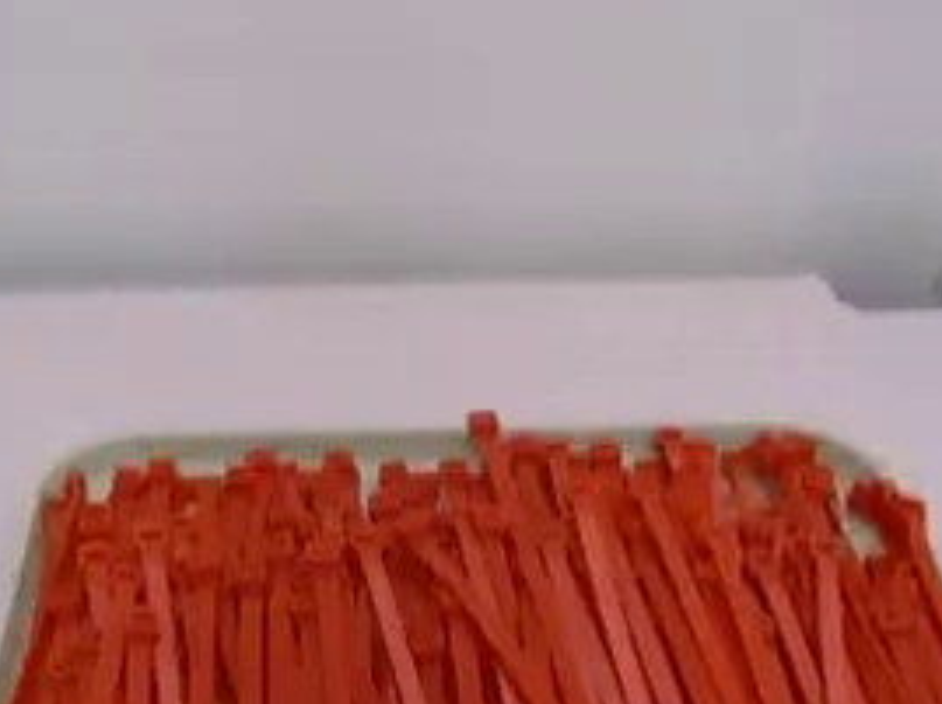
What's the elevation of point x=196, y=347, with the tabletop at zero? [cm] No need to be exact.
0 cm.
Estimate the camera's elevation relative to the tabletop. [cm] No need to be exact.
26 cm.
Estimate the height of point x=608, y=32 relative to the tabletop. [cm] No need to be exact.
9 cm.
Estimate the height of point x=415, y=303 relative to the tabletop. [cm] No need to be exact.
0 cm.
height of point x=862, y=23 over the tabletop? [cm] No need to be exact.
9 cm.
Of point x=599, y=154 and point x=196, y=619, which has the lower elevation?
Point x=196, y=619.
